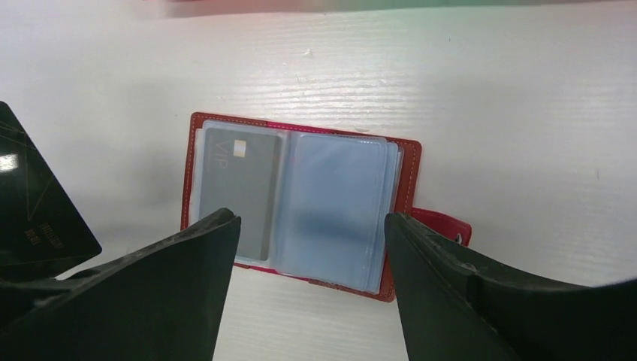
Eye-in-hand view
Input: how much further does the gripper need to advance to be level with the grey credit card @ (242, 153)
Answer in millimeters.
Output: About 74 millimeters
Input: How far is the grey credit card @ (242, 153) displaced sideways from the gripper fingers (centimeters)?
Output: 4.8 centimeters to the left
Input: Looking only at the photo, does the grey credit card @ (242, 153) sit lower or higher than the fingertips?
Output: Higher
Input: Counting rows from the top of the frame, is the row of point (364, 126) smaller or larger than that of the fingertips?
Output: Smaller
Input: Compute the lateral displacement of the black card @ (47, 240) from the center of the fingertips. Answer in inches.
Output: 5.1 inches to the left
